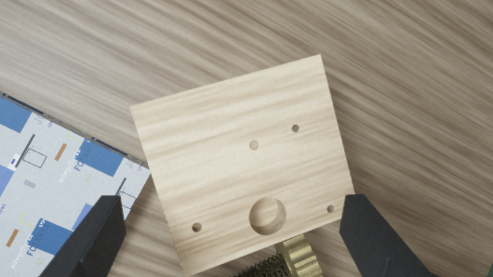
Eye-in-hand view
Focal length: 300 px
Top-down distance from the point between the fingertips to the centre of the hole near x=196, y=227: 0.019 metres
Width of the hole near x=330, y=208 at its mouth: 0.004 metres
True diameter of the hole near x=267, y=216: 0.020 metres
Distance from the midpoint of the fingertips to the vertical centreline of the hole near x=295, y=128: 0.051 metres
